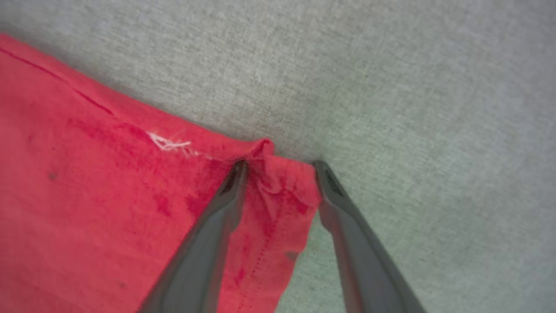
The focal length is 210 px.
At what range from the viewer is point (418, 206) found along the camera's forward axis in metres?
0.104

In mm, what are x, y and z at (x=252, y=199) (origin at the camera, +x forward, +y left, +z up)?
(98, 11, -21)

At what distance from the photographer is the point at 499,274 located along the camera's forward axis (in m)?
0.120

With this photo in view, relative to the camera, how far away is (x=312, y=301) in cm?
12.0

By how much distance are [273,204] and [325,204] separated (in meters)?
0.025

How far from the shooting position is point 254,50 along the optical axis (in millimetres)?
85

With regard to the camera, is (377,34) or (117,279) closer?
(377,34)

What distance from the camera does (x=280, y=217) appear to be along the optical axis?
98 mm

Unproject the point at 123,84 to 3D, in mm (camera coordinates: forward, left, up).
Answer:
(87, 64, 29)

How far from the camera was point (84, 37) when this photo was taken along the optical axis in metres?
0.083

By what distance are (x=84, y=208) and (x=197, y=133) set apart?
0.068 metres

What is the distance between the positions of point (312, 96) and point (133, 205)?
0.313 ft

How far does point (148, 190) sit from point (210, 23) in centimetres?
7.6

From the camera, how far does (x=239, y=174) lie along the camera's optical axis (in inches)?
3.54

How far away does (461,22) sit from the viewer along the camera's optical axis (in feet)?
0.275

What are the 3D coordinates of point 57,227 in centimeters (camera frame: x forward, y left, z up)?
(10.0, 11.0, -3.7)

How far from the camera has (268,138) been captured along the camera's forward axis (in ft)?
0.301

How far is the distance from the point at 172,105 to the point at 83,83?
0.113 ft

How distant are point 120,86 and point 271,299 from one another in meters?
0.127

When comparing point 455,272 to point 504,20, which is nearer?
point 504,20

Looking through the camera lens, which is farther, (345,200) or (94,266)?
(94,266)
